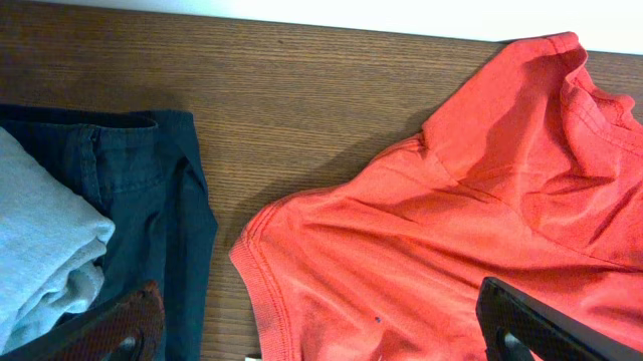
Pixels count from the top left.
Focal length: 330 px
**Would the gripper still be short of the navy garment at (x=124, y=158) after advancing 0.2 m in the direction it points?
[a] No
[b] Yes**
a

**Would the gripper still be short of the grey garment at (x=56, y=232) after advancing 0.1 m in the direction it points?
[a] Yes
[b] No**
b

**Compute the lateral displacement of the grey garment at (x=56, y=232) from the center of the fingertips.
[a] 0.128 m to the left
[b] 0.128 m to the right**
a

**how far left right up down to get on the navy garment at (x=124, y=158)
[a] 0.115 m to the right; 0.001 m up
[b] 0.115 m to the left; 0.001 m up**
b

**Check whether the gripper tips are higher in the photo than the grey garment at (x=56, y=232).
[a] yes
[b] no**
b

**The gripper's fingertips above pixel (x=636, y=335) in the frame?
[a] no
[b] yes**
b

